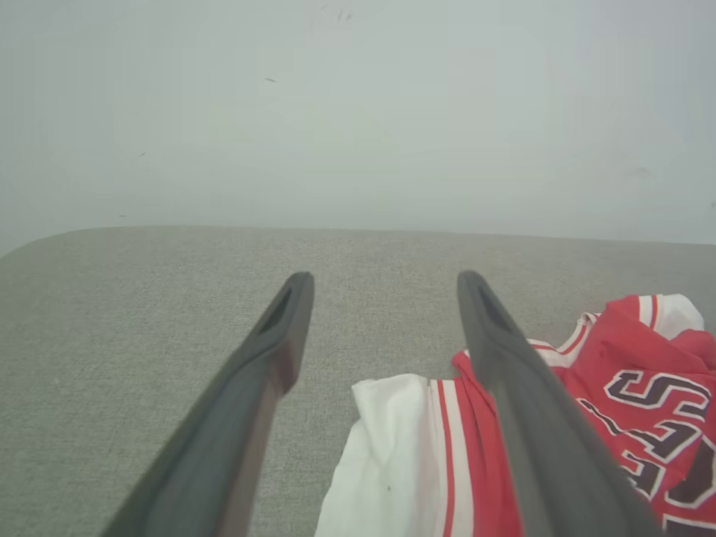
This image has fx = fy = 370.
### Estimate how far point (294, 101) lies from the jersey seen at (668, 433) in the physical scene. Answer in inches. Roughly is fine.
22

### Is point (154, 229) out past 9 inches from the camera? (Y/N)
Y.

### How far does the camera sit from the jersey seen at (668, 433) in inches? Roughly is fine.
7

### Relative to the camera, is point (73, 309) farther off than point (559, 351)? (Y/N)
Y.

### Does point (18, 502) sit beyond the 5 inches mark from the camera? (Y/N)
Y.

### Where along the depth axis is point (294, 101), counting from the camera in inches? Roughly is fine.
22

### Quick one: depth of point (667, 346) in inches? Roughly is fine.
8

